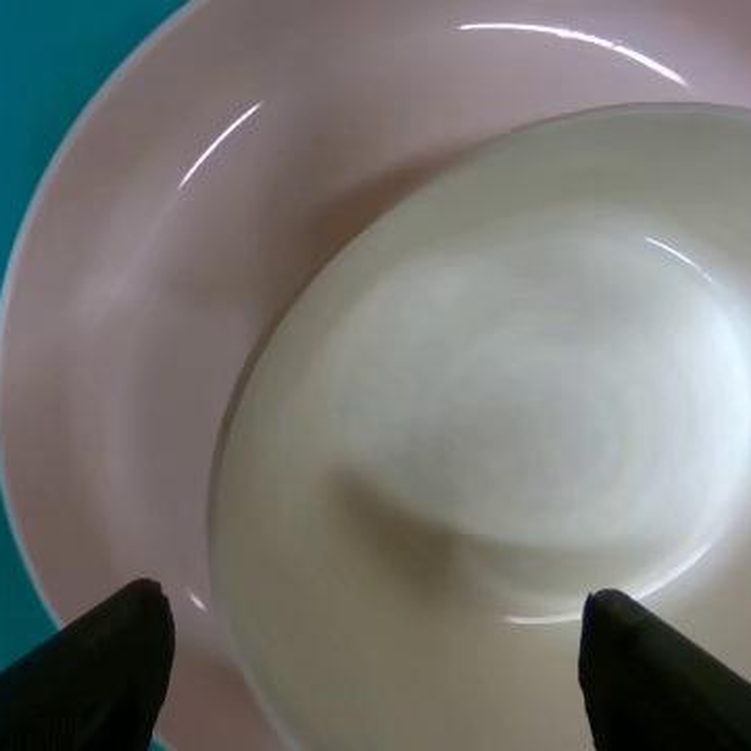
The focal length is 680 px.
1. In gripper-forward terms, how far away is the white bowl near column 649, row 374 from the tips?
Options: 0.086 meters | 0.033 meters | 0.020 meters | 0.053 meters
0.053 meters
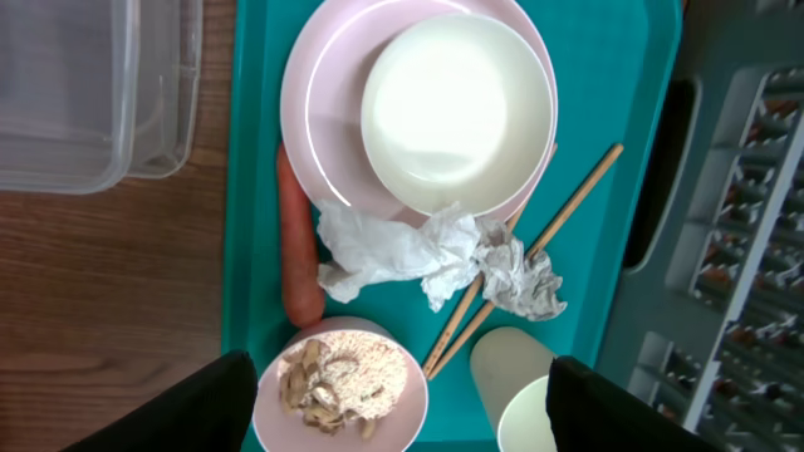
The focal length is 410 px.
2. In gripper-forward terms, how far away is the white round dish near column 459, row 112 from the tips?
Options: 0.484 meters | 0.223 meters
0.223 meters
